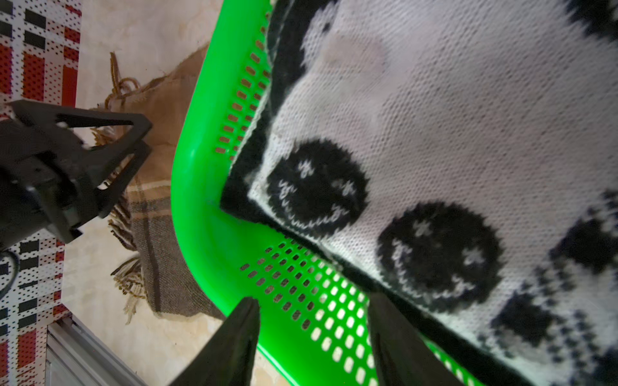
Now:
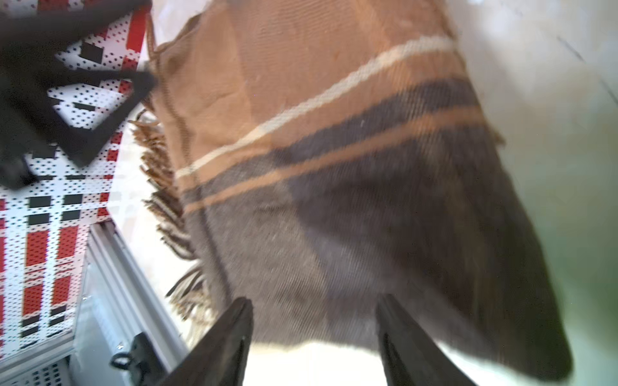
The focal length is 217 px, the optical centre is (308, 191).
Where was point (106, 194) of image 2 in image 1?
[59, 292]
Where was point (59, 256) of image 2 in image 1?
[20, 365]
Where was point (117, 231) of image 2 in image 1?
[75, 321]
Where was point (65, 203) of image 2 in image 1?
[20, 310]
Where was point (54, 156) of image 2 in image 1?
[7, 272]
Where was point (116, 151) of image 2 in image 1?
[63, 252]
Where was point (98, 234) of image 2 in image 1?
[57, 332]
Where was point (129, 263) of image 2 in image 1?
[88, 340]
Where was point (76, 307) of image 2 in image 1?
out of view
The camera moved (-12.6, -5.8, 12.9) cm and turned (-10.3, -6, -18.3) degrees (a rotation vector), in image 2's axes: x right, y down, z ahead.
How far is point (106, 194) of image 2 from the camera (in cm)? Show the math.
In image 1: (59, 292)
Lens distortion: small, but non-square pixels can throw off triangulation
Depth ~ 38.2 cm
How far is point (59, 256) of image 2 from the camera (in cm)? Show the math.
In image 1: (20, 365)
Lens distortion: small, but non-square pixels can throw off triangulation
Depth ~ 38.1 cm
